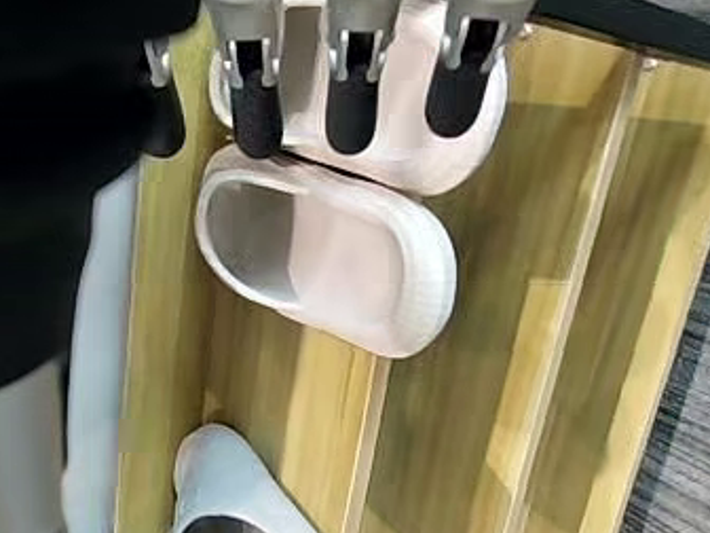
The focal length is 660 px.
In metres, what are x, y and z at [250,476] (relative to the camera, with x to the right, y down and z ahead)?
(-0.075, 0.154, 0.473)

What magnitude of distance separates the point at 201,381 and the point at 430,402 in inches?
7.60

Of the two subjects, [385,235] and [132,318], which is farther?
[132,318]

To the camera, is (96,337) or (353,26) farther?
(96,337)

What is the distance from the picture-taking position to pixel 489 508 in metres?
0.553

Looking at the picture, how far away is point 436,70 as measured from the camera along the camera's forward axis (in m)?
0.178

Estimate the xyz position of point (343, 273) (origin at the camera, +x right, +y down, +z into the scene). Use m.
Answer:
(-0.007, 0.004, 0.379)

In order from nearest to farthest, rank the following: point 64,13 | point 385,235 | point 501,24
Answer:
1. point 64,13
2. point 501,24
3. point 385,235

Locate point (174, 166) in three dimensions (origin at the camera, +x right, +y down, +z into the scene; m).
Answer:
(-0.136, -0.077, 0.488)

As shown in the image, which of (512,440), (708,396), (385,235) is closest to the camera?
(385,235)

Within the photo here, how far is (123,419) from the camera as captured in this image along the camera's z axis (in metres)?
0.531

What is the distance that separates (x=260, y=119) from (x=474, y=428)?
42.6cm

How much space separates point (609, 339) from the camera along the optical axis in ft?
2.166

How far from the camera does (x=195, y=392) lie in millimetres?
565

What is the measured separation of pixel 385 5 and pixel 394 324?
0.217 metres

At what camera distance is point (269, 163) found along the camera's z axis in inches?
16.23

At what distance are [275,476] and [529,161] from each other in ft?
0.953

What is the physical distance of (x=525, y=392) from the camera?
526mm

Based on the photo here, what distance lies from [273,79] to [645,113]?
533 mm

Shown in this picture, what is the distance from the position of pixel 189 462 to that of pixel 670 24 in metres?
0.443

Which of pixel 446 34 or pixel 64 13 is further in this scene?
pixel 446 34

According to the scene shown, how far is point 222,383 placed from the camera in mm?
532

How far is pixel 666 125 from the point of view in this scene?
621mm
